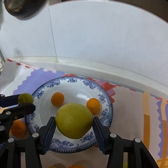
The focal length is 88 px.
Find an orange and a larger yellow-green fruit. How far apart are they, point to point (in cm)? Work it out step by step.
Orange: at (18, 129), depth ~ 15.0 cm
Larger yellow-green fruit: at (74, 123), depth ~ 9.2 cm
Difference across the image ~ 12.8 cm
Depth difference = 15.0 - 9.2 = 5.8 cm
Straight-line distance = sqrt(difference across the image**2 + depth difference**2) = sqrt(12.8**2 + 5.8**2) = 14.1 cm
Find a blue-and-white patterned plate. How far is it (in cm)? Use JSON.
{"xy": [107, 110], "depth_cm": 19.2}
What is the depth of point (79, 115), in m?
0.095
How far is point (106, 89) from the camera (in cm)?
24.1
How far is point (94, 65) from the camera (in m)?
0.250
